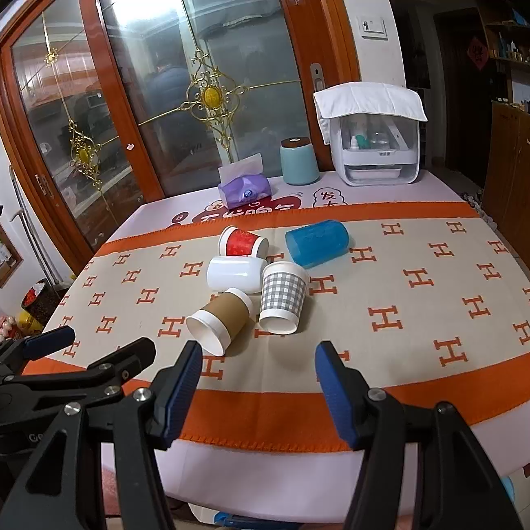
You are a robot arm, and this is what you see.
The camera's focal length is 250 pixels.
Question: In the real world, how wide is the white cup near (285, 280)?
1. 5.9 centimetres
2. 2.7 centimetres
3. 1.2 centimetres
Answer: 1

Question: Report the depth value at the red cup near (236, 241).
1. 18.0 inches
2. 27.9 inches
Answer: 1

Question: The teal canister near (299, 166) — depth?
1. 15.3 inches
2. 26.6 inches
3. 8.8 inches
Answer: 2

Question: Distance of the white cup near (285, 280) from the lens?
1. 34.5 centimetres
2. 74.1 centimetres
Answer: 1

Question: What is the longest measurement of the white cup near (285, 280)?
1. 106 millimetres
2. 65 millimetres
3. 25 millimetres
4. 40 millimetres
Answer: 1

